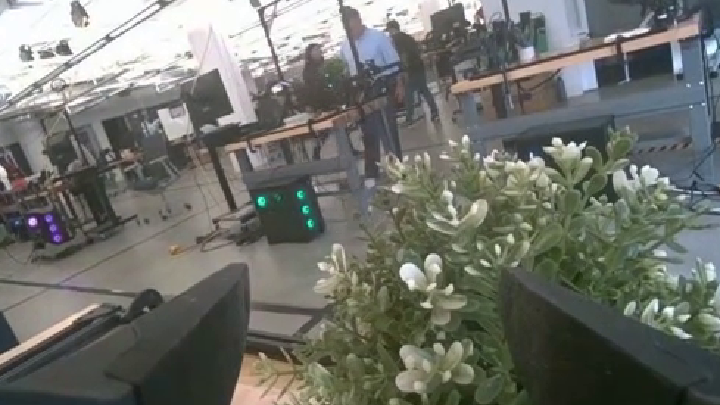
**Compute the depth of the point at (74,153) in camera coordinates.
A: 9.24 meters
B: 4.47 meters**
B

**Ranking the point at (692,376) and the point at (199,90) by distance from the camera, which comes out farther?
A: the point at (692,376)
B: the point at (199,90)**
B

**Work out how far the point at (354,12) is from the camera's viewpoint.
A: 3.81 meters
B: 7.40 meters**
A

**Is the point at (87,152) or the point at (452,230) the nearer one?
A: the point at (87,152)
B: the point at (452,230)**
B

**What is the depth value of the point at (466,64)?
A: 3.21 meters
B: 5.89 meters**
A

